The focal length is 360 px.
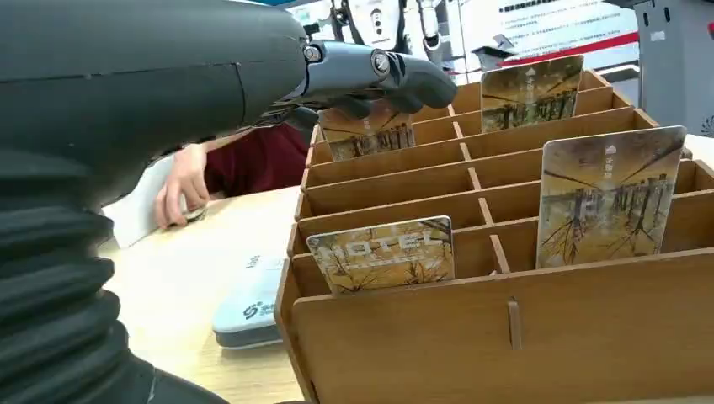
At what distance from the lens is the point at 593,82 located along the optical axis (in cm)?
22.7

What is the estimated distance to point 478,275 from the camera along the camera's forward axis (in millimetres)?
167

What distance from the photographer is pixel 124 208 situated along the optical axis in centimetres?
53.6

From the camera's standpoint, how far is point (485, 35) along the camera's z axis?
4679 mm

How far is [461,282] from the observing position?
141 mm

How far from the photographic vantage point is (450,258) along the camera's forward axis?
137 millimetres

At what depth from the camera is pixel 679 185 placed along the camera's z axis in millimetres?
161

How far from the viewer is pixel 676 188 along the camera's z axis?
16.2 centimetres

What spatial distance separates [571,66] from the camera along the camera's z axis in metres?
0.185
